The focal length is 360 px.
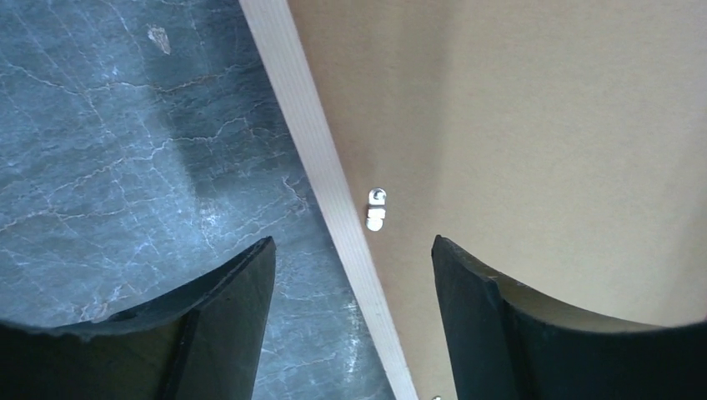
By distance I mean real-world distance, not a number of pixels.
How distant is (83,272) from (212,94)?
0.103 metres

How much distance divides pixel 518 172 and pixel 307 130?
12.5 centimetres

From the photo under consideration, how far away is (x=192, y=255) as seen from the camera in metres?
0.177

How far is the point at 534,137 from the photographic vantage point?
19.9 centimetres

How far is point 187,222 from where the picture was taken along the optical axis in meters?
0.169

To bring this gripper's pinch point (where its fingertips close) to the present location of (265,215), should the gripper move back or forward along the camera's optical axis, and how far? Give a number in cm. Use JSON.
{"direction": "forward", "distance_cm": 3.0}

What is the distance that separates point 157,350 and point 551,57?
8.00 inches

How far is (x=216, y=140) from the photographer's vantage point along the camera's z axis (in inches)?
6.15

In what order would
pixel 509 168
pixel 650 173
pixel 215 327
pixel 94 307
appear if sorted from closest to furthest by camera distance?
pixel 215 327
pixel 94 307
pixel 509 168
pixel 650 173

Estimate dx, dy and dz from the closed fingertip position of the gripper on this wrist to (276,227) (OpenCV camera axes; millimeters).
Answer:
(-40, -5, 35)

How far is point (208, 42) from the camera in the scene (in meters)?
0.139

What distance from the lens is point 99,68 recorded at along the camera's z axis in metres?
0.132

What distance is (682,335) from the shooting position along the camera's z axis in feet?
0.129

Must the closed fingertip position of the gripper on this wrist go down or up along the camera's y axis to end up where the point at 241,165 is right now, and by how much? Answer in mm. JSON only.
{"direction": "up", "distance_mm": 35}

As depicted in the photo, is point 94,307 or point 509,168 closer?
point 94,307

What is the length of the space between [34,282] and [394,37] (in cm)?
19.3

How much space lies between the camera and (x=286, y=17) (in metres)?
0.137

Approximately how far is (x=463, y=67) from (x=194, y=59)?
118 millimetres

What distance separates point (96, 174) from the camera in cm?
14.8

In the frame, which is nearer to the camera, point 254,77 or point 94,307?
point 254,77

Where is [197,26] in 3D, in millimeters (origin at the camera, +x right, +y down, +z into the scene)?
(-62, -66, 136)

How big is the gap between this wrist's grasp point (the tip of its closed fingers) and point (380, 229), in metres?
0.053

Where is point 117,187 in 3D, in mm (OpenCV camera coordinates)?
(-103, -6, 153)

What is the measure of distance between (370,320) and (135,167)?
0.496ft

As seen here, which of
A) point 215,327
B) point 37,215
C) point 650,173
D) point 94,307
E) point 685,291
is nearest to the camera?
point 215,327

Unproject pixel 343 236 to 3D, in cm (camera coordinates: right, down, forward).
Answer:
(-0.9, 1.8, 18.8)
